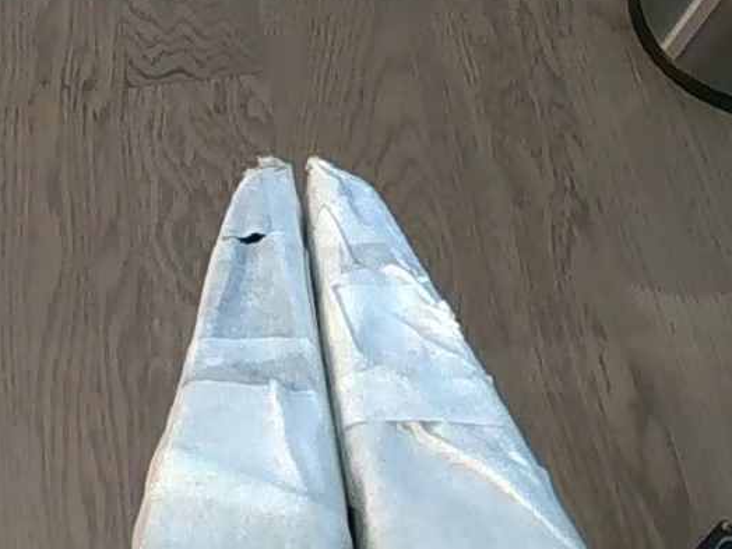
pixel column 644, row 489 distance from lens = 71.1 centimeters.
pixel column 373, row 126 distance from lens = 80.6 centimeters.
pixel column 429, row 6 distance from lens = 86.1 centimeters.
